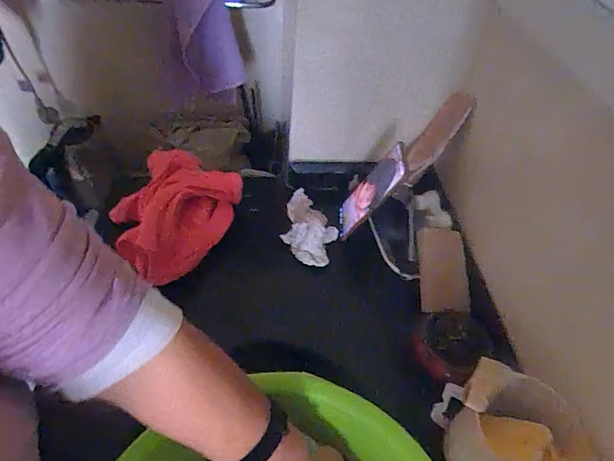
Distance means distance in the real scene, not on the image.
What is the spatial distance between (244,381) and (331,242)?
0.921 ft

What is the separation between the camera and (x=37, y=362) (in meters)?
0.227

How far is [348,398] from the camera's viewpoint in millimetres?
445

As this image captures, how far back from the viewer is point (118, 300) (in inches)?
9.99

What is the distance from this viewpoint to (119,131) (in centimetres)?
86.4

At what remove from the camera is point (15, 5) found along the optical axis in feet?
2.361

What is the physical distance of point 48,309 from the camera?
8.76 inches

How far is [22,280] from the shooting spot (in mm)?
209

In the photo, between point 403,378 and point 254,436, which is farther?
point 403,378

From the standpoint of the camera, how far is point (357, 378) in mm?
491

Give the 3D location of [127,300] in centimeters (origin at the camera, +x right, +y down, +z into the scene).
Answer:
(-11.6, 4.6, 25.8)

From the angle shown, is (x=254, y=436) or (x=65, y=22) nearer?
(x=254, y=436)

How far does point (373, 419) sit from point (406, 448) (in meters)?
0.042

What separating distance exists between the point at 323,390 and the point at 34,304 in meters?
0.323

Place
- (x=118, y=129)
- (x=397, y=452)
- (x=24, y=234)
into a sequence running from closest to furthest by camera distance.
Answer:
(x=24, y=234)
(x=397, y=452)
(x=118, y=129)

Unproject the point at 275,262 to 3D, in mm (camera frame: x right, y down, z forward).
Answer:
(-46, 46, 576)

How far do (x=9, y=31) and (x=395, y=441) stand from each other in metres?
0.931

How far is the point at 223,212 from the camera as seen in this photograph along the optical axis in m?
0.580

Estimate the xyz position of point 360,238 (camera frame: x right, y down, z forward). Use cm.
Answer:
(7.8, 1.1, 58.5)

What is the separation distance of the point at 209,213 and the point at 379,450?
1.210ft

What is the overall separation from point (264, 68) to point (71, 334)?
0.731 m

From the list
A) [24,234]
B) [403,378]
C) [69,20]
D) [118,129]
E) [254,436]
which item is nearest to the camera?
[24,234]

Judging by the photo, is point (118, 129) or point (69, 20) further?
point (118, 129)
